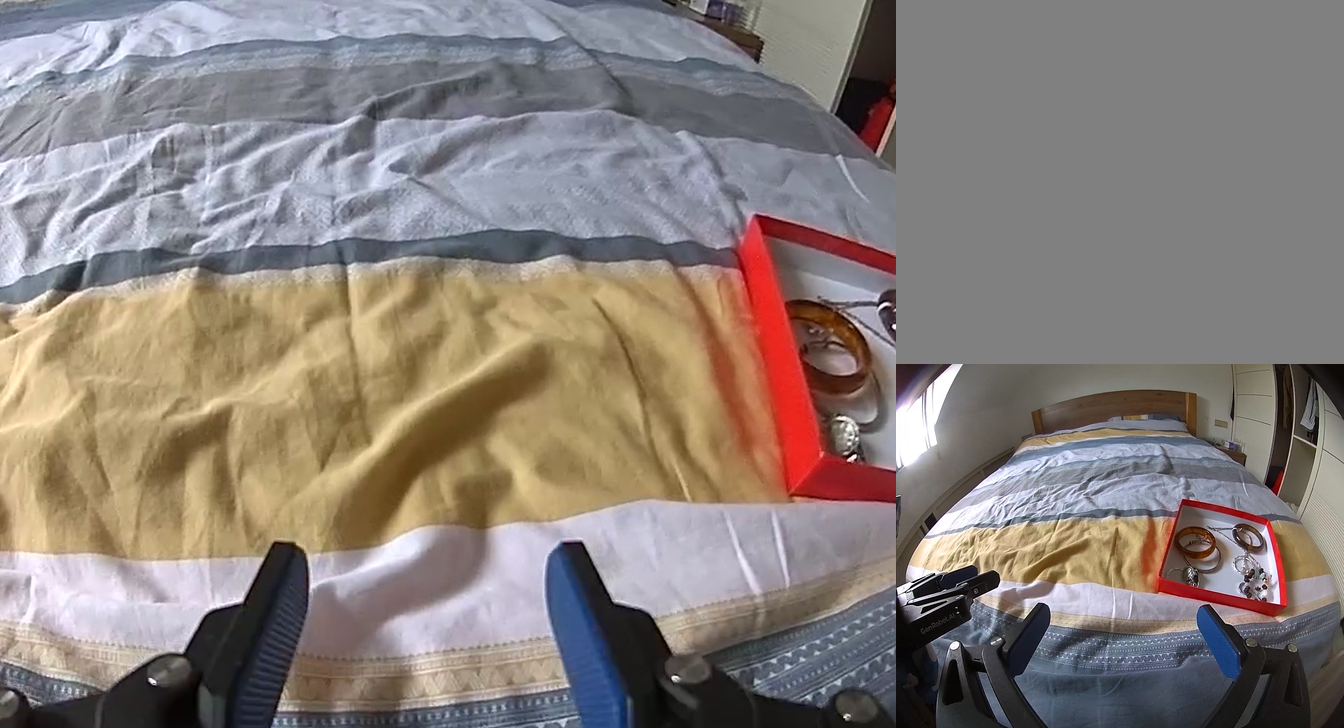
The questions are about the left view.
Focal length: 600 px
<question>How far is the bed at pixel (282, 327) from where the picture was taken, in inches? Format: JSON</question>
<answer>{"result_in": 12.0}</answer>
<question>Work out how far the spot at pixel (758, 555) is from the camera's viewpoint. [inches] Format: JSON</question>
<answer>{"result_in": 8.8}</answer>
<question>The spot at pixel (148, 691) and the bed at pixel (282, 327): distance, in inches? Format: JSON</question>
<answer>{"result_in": 9.9}</answer>
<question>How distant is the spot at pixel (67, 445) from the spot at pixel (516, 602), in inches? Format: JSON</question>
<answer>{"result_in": 7.9}</answer>
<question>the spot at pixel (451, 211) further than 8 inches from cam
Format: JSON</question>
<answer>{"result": true}</answer>
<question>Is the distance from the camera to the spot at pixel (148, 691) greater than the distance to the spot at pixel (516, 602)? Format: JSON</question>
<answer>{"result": false}</answer>
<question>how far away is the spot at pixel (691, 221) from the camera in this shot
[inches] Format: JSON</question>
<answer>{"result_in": 16.2}</answer>
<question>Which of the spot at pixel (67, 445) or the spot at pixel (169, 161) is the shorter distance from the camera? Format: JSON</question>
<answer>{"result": "spot at pixel (67, 445)"}</answer>
